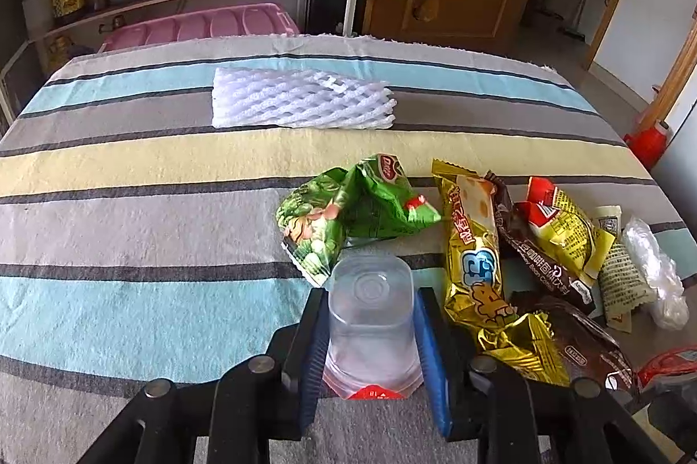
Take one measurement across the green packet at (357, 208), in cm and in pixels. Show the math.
Actual size ≈ 5.7 cm
Edges: (285, 249), (408, 181)
Apparent size = √((408 - 285)² + (249 - 181)²) = 141 px
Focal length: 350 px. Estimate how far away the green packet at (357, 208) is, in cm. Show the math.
Distance from the camera = focal length · actual size / apparent size = 350 · 5.7 / 141 = 14.1 cm
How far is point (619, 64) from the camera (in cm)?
184.5
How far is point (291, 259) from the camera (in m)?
0.15
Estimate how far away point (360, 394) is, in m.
0.11
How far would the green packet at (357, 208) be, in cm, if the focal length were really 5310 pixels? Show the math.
Distance from the camera = focal length · actual size / apparent size = 5310 · 5.7 / 141 = 214.7 cm
